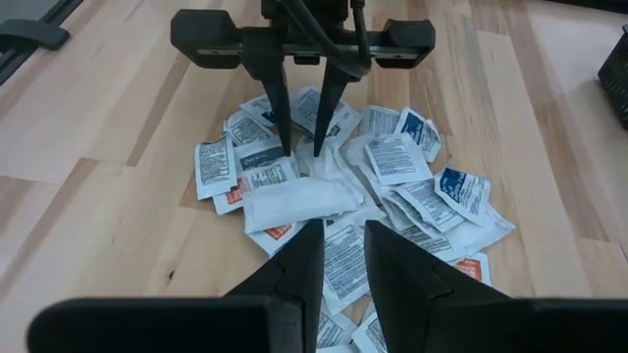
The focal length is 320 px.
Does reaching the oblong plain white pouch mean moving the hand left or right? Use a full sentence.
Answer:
Relative to the end effector, the oblong plain white pouch falls on the left.
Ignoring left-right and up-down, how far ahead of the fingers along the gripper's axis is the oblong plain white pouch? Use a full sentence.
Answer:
For the fingertips to be even with the oblong plain white pouch, the arm must advance 12 cm.
